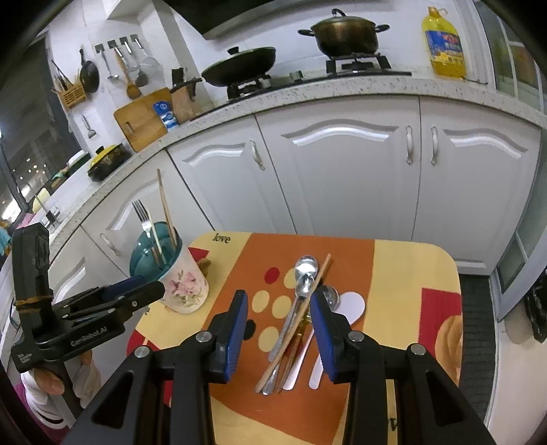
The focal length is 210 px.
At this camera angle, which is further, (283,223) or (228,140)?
(283,223)

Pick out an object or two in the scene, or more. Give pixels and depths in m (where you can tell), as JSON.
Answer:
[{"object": "yellow oil bottle", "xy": [444, 45]}, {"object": "white plastic spoon", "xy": [352, 305], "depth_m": 0.271}, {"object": "wok", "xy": [239, 65], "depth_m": 0.563}, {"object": "pot", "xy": [345, 34]}]

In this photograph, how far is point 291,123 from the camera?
1.683ft

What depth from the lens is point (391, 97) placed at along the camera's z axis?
0.349m

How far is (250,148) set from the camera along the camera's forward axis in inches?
24.40

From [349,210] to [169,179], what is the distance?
72.9cm

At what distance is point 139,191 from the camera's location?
0.674 meters

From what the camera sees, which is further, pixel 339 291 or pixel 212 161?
pixel 212 161

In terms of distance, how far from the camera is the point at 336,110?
437 mm

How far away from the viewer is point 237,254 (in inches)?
17.52

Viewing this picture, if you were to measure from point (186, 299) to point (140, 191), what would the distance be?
0.575m

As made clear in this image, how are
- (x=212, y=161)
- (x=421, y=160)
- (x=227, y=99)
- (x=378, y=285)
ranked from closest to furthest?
(x=378, y=285)
(x=421, y=160)
(x=212, y=161)
(x=227, y=99)

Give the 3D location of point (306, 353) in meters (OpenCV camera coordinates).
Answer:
(0.042, 0.150, 0.257)

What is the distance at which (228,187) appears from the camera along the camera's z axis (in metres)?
0.798

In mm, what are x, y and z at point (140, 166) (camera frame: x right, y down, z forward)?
(-518, -296, 652)

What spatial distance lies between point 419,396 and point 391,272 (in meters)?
0.293

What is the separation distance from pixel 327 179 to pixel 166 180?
0.645 metres

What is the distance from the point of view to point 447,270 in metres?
0.259
